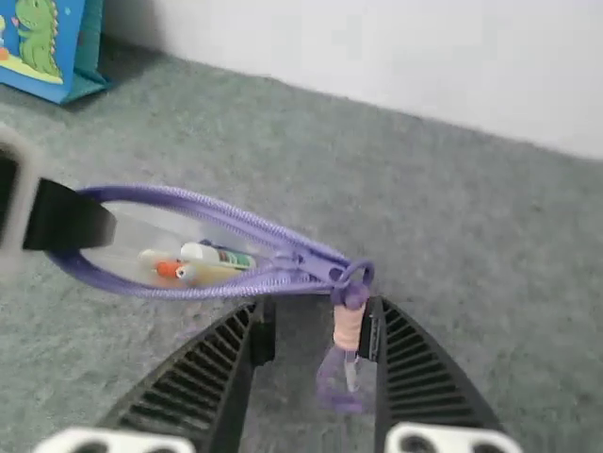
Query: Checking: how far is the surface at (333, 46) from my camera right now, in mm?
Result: Roughly 490mm from the viewpoint.
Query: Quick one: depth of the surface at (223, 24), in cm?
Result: 53.5cm or so.
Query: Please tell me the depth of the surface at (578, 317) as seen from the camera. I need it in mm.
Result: Roughly 336mm.
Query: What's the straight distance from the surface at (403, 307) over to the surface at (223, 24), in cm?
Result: The distance is about 41.4cm.
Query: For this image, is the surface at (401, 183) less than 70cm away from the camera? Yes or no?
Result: yes
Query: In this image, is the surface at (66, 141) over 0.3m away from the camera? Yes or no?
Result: yes
